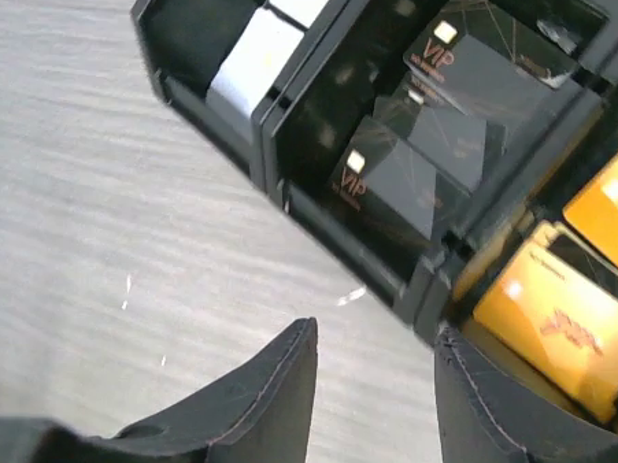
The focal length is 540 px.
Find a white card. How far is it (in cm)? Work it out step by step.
Location: (245, 77)
Edges: (229, 102), (281, 20)
Span in pixels = √((281 − 229)² + (102 − 20)²) = 97 px
Actual span ≈ 6.4 cm
Depth = focal length × actual span / span in pixels = 540 × 6.4 / 97 = 35.6 cm
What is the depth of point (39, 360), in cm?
43.0
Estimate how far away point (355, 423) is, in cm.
33.5
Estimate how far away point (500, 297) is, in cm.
29.6
